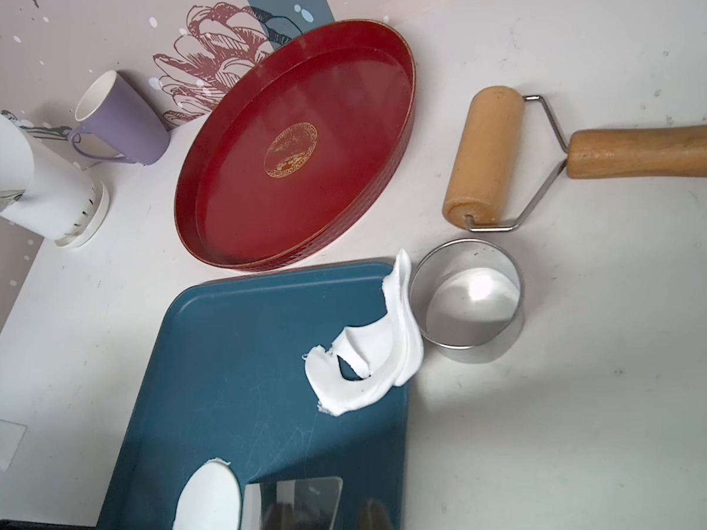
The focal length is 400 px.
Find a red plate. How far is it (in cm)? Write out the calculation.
Location: (295, 156)
Edge pixels: (193, 254), (405, 43)
Apparent size = √((405 - 193)² + (254 - 43)²) = 299 px
Actual size ≈ 30.0 cm
Depth = focal length · actual size / apparent size = 400 · 30.0 / 299 = 40.1 cm
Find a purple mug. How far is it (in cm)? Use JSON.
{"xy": [114, 116], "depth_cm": 53.1}
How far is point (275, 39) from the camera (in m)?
0.50
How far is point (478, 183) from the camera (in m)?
0.27
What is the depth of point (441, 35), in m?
0.40
